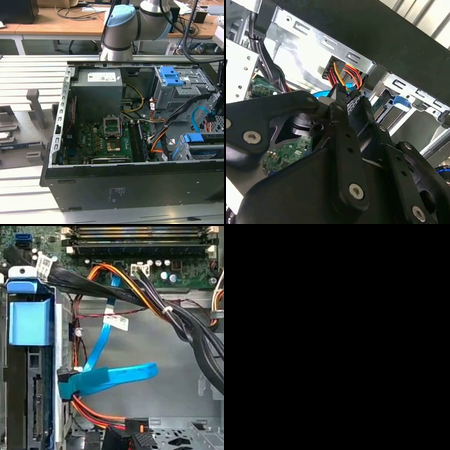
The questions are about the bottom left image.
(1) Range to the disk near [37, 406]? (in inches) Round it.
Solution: 7
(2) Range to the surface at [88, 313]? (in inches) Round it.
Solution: 13
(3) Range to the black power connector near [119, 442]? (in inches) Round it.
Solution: 6
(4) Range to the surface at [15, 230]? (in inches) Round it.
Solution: 13
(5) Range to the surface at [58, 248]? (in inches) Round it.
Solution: 13
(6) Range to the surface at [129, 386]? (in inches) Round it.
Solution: 13
